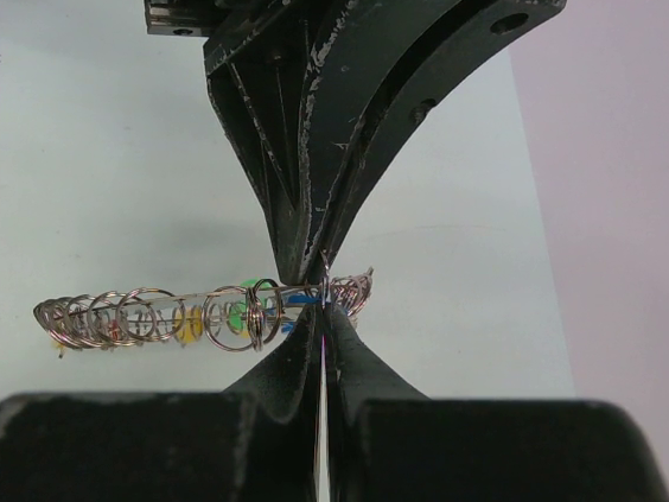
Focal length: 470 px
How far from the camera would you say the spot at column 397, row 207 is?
55.6 cm
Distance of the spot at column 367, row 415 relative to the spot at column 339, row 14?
7.9 cm
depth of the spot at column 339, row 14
9.0 cm
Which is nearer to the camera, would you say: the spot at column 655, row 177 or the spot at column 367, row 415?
the spot at column 367, row 415
